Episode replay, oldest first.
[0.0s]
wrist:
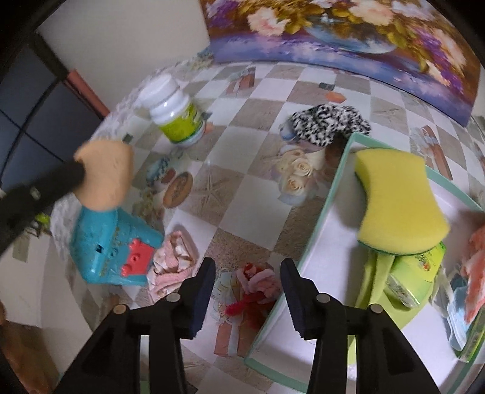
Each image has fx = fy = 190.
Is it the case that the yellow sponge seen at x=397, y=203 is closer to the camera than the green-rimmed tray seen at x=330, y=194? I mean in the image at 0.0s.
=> Yes
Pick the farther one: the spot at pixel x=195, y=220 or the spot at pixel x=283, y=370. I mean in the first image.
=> The spot at pixel x=195, y=220
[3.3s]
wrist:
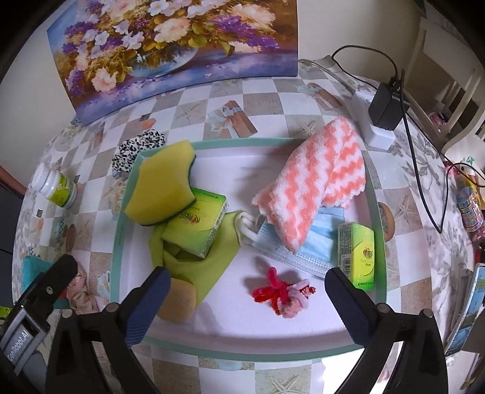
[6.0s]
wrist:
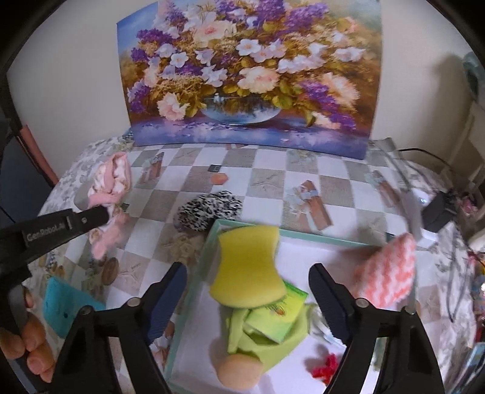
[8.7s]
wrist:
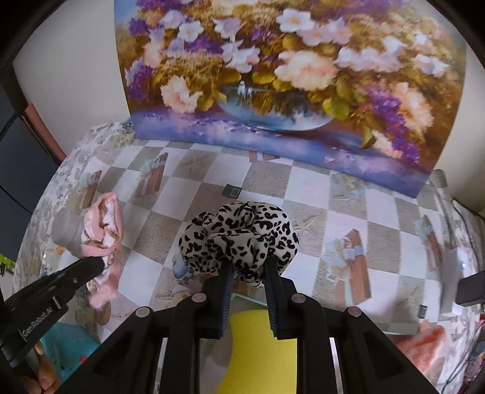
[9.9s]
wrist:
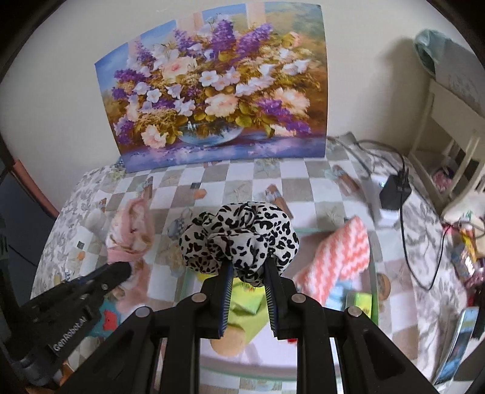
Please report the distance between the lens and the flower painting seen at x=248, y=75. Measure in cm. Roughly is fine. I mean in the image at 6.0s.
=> Approximately 28 cm
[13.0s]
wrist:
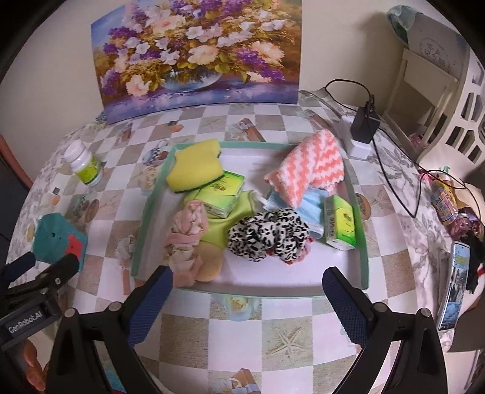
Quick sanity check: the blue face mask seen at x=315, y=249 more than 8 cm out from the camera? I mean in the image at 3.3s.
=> Yes
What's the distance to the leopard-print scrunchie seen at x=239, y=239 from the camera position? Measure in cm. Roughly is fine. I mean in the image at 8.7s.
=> Approximately 11 cm
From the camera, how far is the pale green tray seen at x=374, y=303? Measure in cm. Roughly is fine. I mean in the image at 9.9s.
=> Approximately 20 cm
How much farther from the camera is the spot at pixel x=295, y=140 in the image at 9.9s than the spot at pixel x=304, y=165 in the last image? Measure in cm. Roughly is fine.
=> 18 cm
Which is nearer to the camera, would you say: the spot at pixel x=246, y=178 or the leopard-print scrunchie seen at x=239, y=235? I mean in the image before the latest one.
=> The leopard-print scrunchie seen at x=239, y=235
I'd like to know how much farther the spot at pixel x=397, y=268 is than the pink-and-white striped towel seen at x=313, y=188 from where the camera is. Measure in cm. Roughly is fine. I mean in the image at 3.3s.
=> Approximately 2 cm
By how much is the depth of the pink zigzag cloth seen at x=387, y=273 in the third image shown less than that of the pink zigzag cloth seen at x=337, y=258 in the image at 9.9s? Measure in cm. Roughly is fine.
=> 7 cm
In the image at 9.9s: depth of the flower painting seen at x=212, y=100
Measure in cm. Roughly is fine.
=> Approximately 36 cm
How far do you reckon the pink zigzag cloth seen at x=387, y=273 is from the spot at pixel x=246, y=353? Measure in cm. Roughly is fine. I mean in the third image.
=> Approximately 18 cm
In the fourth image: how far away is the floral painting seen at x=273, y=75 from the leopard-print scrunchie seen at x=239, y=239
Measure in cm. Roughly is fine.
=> Approximately 22 cm
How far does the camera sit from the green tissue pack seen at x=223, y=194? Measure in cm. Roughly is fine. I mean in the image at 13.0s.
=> Approximately 24 cm
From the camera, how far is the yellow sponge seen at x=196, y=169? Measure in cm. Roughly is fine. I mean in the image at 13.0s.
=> Approximately 23 cm
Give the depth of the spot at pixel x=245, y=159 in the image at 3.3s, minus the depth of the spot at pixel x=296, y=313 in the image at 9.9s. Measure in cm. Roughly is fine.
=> 15 cm
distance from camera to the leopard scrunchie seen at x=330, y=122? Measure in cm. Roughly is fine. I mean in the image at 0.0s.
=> Approximately 16 cm
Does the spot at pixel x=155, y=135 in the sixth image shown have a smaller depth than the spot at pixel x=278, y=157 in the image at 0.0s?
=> No
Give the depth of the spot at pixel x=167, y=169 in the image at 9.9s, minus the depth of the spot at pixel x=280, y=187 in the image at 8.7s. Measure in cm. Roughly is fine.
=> 22 cm
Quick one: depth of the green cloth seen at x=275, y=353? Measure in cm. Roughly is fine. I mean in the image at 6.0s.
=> Approximately 16 cm
